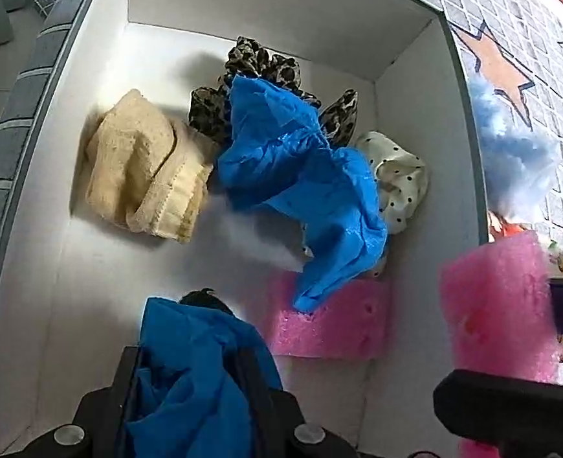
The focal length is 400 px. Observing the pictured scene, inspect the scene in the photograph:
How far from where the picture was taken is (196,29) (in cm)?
25.7

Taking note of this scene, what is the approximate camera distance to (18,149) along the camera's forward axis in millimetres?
197

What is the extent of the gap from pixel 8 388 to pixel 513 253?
0.176m

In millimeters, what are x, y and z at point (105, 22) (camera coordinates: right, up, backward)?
(-89, 116, -182)

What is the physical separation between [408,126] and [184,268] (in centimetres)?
17.2

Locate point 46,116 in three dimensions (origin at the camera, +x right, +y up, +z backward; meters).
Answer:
(-0.083, 0.043, -0.123)

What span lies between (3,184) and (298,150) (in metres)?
0.170

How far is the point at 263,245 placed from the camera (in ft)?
0.766

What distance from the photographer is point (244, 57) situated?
22.4cm

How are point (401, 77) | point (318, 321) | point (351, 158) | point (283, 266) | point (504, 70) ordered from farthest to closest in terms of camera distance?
point (504, 70)
point (401, 77)
point (283, 266)
point (318, 321)
point (351, 158)

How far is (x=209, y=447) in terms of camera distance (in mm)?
70

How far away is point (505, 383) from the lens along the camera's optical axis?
76mm

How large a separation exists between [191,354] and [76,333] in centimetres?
12.7

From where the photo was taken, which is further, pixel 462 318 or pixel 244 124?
pixel 244 124

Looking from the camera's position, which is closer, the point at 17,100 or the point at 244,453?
the point at 244,453

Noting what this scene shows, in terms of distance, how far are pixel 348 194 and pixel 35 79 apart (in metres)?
0.209

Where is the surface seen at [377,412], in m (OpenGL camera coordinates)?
(0.063, -0.108, -0.219)

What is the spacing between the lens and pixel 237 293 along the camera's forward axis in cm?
22.1

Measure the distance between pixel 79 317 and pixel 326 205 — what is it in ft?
0.453

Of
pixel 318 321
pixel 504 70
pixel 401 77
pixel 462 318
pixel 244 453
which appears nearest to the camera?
pixel 244 453

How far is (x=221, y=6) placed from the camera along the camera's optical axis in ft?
0.776

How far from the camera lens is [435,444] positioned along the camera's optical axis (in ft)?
0.543
